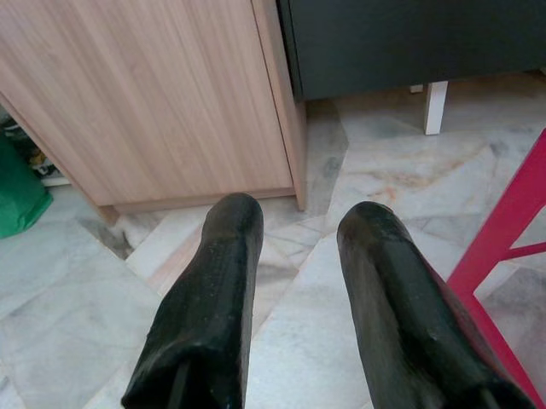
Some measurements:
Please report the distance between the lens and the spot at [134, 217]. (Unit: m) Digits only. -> 1.001
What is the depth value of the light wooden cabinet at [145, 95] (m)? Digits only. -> 0.673
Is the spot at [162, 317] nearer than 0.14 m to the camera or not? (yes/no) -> Yes.
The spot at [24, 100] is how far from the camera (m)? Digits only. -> 0.695
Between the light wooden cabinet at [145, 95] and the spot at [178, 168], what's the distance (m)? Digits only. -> 0.194
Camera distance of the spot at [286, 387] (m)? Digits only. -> 0.617
